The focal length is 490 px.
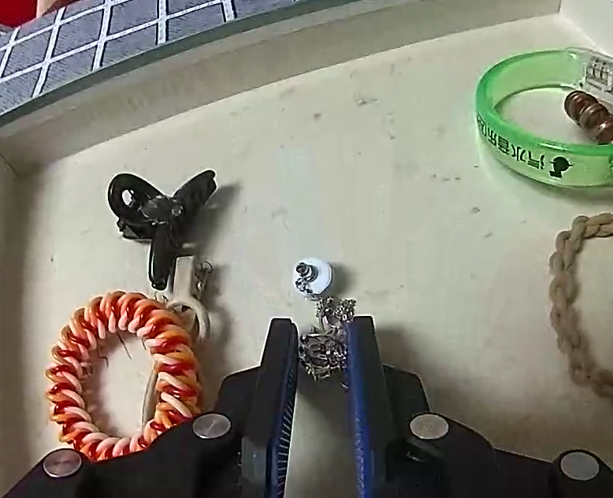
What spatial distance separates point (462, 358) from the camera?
127 millimetres

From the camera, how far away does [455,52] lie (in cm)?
19.6

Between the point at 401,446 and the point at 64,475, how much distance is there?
5.8 centimetres

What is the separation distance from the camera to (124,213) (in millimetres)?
147

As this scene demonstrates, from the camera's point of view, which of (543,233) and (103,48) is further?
(103,48)

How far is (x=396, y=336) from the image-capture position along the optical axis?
134 millimetres

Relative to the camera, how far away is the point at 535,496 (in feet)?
0.22

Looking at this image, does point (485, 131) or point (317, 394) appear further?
point (485, 131)

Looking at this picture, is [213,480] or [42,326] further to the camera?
[42,326]

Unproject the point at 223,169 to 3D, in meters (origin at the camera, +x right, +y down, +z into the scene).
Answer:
(-0.031, -0.029, 0.177)

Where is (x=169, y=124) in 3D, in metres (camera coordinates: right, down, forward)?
(-0.058, -0.052, 0.195)

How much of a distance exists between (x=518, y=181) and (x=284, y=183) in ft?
0.27

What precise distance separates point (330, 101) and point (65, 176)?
11.7 centimetres

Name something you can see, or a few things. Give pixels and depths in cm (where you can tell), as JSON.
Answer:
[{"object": "translucent green bangle", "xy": [575, 135]}, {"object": "silver dangling earring", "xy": [323, 324], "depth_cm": 13.6}, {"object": "orange-and-white spiral tie", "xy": [122, 363]}, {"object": "tan braided band", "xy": [595, 308]}]

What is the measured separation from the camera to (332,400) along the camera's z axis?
126mm

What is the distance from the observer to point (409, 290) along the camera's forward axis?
140 millimetres

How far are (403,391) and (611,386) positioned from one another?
0.219 feet

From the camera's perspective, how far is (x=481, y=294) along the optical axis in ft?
0.45
